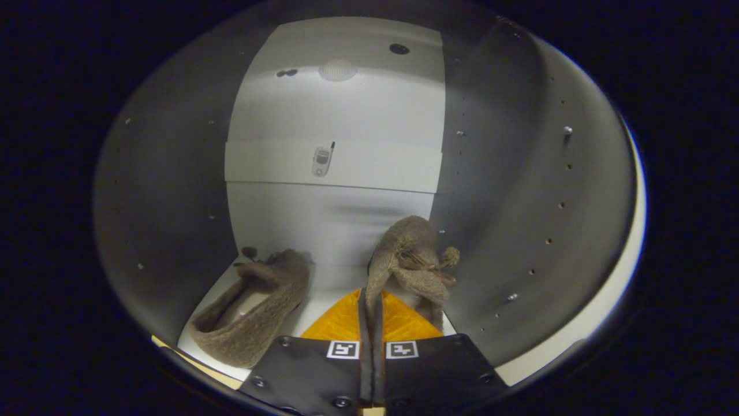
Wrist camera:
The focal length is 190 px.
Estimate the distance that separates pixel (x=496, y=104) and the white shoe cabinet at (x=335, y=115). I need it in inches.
~8.6 in.
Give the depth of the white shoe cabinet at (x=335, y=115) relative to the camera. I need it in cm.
~24.0 cm.
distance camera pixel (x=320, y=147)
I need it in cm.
~25.2 cm.
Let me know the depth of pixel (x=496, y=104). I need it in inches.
~5.3 in.
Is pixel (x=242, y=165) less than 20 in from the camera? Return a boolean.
True
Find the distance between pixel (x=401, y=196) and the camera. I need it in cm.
~29.2 cm.
